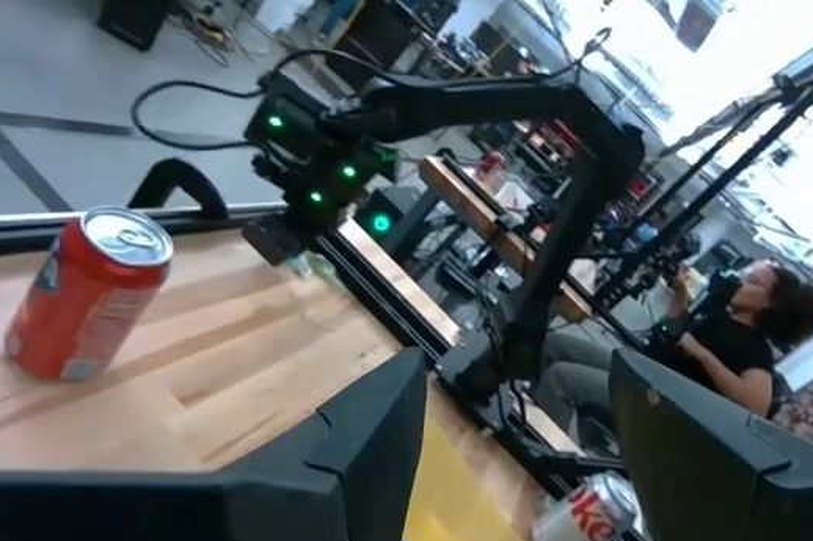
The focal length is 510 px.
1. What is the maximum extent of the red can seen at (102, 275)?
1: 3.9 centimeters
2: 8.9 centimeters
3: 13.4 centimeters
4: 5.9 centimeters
3: 13.4 centimeters
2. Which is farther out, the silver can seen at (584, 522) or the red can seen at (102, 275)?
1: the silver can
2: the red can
1: the silver can
